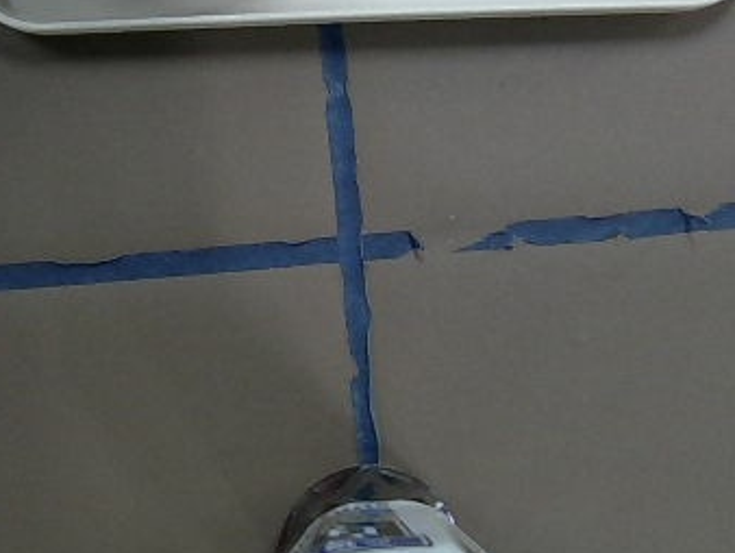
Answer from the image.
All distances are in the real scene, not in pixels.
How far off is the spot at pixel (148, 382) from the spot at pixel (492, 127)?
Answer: 16.1 cm
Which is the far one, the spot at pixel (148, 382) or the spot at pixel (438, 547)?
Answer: the spot at pixel (148, 382)
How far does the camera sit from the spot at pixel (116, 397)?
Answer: 36.9 cm
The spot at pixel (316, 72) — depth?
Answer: 38.4 cm
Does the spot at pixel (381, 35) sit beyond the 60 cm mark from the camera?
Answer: no
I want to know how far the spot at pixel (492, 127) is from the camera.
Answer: 38.4 cm
